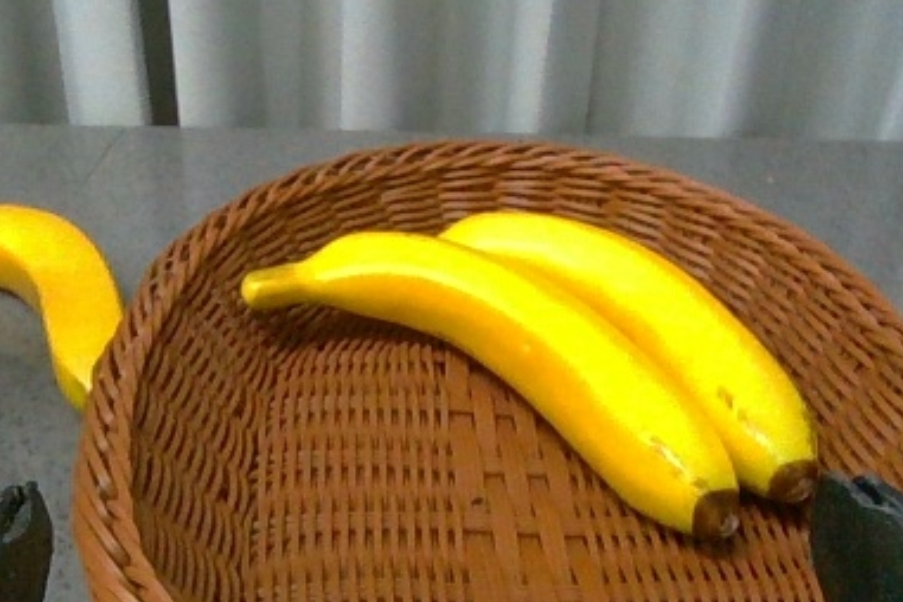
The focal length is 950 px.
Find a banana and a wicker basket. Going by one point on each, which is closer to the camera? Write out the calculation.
Banana: at (558, 356), depth: about 32.7 cm
Wicker basket: at (380, 598), depth: about 27.6 cm
Depths: 27.6 < 32.7
Closer to the camera: wicker basket
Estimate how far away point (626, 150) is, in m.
0.622
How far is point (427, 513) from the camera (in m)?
0.307
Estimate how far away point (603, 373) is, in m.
0.316
